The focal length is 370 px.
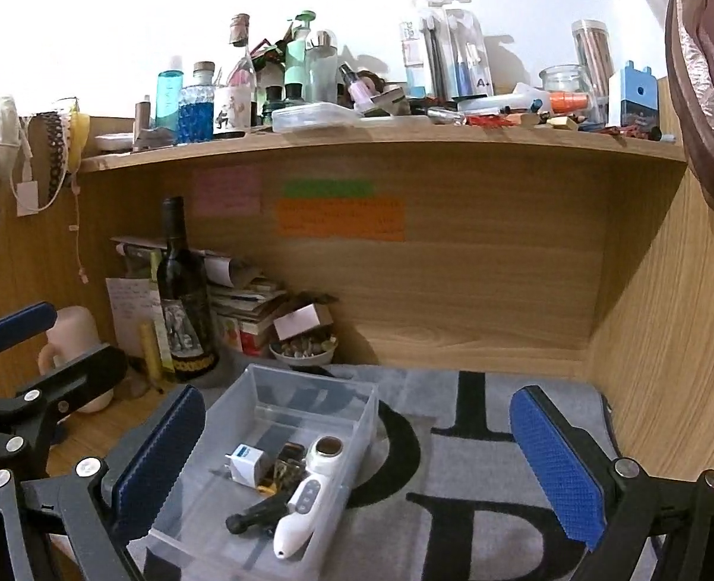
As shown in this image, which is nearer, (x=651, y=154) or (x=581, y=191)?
(x=651, y=154)

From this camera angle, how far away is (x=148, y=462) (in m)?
0.073

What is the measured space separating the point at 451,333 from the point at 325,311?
0.682 feet

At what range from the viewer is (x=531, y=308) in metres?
0.529

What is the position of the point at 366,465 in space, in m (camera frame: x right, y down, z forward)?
(0.010, 0.195, 0.377)

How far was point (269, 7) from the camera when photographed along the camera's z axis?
49.7 centimetres

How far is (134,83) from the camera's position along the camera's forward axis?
60.6cm

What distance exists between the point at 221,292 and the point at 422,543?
1.453 ft

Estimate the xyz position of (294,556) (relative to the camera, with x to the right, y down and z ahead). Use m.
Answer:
(-0.055, 0.234, 0.258)

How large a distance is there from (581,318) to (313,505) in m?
0.475

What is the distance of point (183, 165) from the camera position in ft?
1.981

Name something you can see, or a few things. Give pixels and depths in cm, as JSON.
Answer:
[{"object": "mat", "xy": [485, 518], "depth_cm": 29.2}]

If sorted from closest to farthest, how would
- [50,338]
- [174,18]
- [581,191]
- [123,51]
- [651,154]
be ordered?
[651,154] < [50,338] < [581,191] < [174,18] < [123,51]

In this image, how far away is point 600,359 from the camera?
1.493 ft

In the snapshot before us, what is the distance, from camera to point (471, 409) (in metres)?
0.466

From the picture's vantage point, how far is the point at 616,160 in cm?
33.5

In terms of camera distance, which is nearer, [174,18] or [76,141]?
[76,141]

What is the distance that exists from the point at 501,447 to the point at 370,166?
0.427 m
